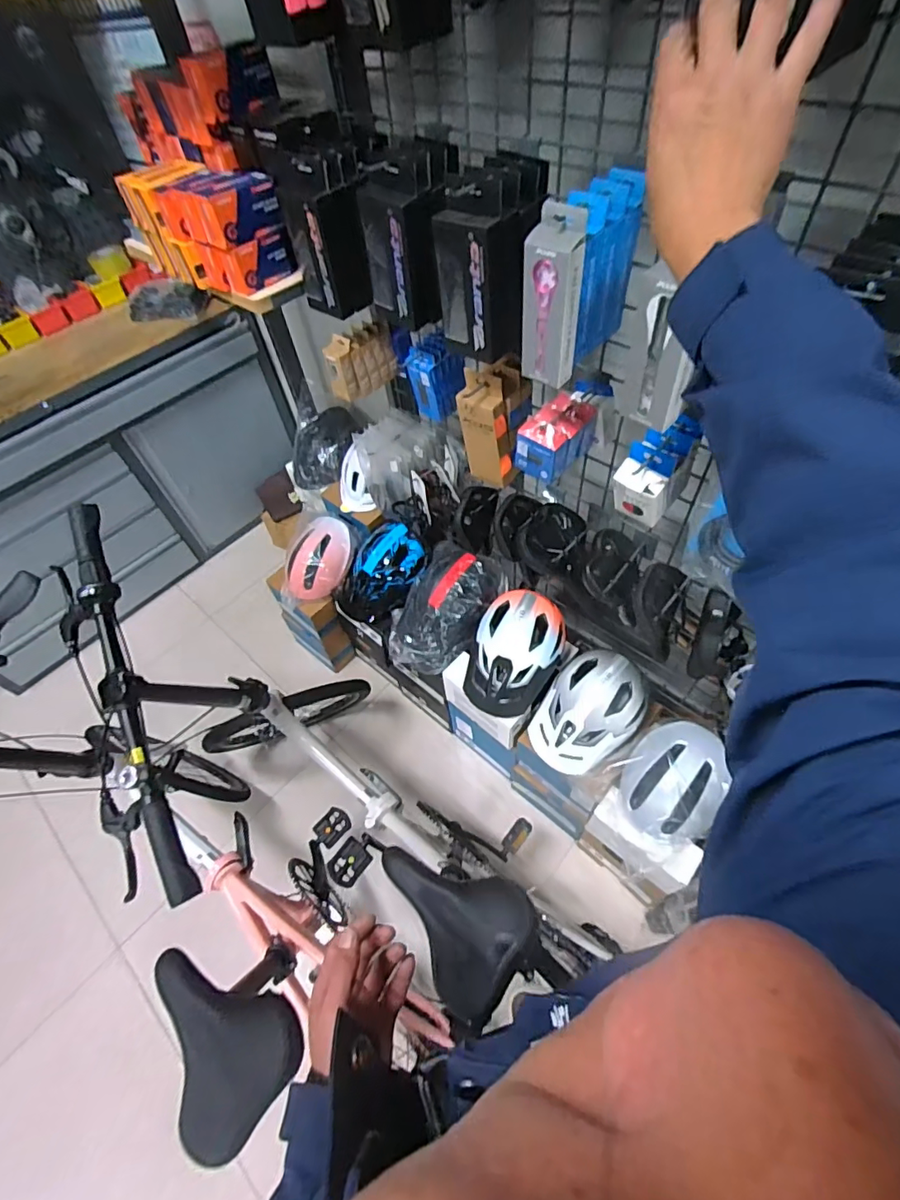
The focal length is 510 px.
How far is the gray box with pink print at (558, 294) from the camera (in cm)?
66.6
